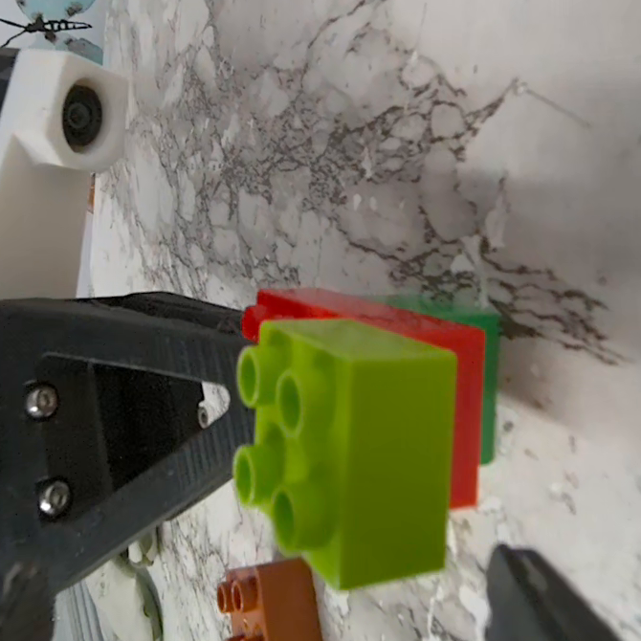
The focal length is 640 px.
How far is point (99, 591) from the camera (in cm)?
45.4
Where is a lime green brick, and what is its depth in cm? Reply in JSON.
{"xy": [346, 463], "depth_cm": 9.1}
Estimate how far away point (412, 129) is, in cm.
17.3
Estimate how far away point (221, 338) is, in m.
0.141
